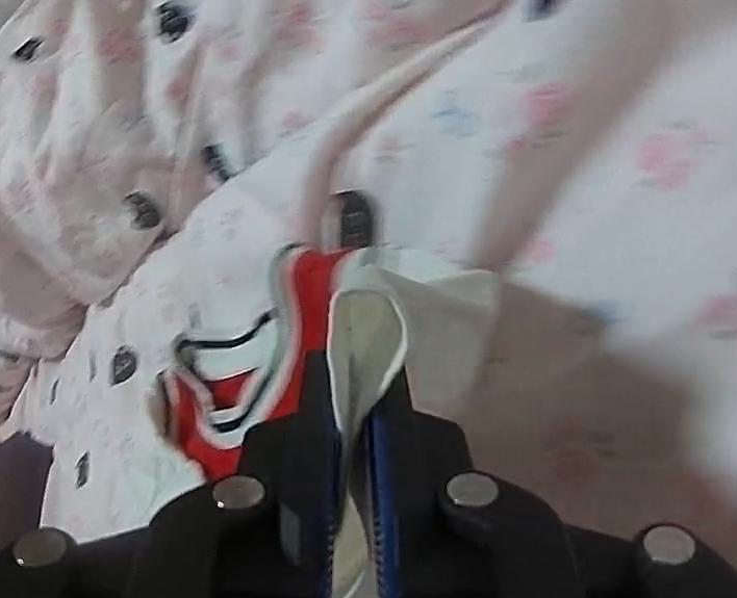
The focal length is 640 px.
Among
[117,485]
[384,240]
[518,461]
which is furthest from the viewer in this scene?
[117,485]

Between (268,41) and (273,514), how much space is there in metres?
0.245

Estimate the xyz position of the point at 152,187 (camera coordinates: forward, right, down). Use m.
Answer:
(0.399, -0.142, -0.071)

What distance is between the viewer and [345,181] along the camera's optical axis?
0.256 meters

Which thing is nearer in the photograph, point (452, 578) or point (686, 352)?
point (452, 578)

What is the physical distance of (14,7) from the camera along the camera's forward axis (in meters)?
0.868

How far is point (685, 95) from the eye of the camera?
15.6cm

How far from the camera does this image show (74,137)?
0.379 metres

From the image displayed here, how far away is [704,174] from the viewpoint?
0.149 m

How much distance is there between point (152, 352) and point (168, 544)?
379 mm

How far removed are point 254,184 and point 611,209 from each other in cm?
19.1

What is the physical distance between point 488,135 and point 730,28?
3.29 inches

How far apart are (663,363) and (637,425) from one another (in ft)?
0.056

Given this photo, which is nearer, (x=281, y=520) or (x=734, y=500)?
(x=281, y=520)

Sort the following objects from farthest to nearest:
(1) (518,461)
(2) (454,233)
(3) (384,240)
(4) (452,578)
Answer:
(3) (384,240)
(2) (454,233)
(1) (518,461)
(4) (452,578)

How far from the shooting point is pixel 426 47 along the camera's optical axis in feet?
0.734

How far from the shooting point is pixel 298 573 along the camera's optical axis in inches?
3.07

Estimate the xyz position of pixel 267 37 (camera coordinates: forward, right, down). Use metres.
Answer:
(0.275, -0.047, -0.120)

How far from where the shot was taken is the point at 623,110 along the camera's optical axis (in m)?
0.170

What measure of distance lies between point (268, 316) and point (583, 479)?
191 millimetres

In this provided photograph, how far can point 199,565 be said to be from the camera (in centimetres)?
7.1

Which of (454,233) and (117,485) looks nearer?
(454,233)

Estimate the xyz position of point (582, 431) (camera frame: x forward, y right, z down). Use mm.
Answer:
(163, 57, 37)
